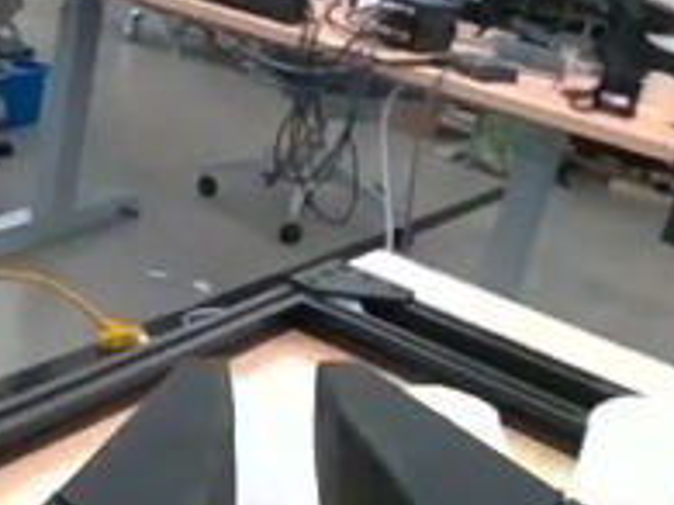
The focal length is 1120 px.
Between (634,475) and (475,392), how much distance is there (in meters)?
0.379

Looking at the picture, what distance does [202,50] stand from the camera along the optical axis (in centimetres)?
495.5

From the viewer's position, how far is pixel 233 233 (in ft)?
10.609

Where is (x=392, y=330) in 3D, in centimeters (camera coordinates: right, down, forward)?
(3.0, 4.7, 69.0)

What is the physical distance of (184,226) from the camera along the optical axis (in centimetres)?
320.2

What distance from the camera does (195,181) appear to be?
3.557 m

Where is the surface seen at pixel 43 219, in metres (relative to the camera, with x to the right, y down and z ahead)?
(-0.784, -0.087, 2.900)

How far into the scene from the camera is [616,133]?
1862mm

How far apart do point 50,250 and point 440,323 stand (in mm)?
2266

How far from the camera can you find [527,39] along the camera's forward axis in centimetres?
219.5

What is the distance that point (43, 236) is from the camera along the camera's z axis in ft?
9.493

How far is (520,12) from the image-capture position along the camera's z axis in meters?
2.175

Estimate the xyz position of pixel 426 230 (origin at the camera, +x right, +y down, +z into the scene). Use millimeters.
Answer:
(251, -69, 3388)

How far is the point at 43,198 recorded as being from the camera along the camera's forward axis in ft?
9.589

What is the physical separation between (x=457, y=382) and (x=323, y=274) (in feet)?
0.411
